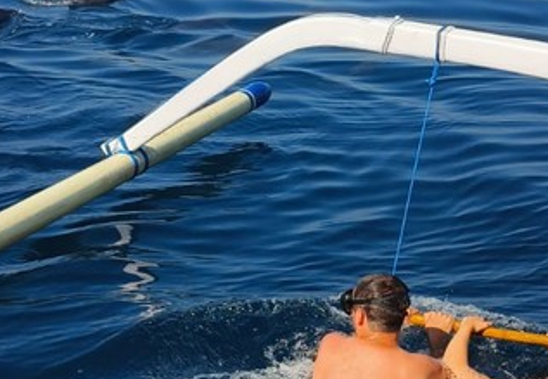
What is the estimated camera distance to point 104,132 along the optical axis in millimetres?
11923

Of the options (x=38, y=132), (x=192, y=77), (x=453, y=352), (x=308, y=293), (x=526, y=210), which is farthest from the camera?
(x=192, y=77)

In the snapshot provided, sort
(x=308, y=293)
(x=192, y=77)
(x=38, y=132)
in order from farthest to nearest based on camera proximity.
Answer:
(x=192, y=77) > (x=38, y=132) > (x=308, y=293)

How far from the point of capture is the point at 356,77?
1437cm

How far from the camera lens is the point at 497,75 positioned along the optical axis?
14232 millimetres

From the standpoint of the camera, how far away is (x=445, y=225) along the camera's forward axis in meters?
9.70

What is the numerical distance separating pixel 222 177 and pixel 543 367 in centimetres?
473

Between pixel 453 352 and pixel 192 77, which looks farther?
pixel 192 77

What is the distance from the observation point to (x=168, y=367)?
7074 millimetres

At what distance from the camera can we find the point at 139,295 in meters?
8.24

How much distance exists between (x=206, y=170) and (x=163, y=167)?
1.28 ft

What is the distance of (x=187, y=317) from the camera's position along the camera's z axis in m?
7.65

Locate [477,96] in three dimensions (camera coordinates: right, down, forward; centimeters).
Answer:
(225, -103, 1334)

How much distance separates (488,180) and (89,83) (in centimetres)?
517

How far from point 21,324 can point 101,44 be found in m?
8.37

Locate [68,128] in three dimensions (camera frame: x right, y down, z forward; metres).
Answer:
(-2.01, -0.59, 12.07)

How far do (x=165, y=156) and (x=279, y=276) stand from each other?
5.38ft

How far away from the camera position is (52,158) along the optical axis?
1117cm

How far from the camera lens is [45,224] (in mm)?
8624

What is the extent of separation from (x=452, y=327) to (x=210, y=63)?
8.76 metres

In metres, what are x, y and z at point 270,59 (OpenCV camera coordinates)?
(-0.02, -0.92, 8.62)

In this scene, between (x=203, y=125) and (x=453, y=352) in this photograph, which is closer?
(x=453, y=352)

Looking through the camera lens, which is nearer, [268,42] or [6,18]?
[268,42]
